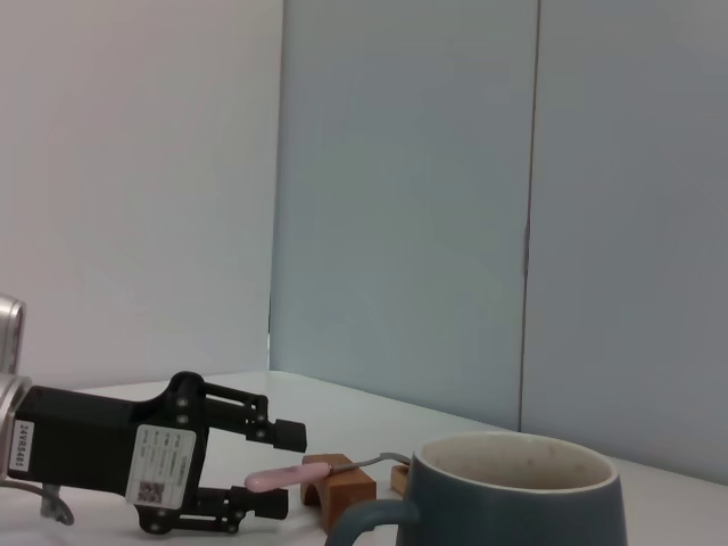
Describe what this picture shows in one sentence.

A black robot gripper with its jaws apart is on the left of a white surface, near a pink-handled utensil, brown blocks and a dark blue-grey mug, with pale panels behind them.

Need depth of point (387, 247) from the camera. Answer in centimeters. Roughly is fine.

approximately 80 cm

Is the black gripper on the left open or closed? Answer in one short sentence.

The gripper is open.

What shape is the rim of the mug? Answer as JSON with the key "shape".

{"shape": "round"}

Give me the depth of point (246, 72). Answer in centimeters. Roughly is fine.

approximately 89 cm

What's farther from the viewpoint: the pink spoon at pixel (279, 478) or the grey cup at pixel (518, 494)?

the pink spoon

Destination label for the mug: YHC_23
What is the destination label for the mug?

YHC_23

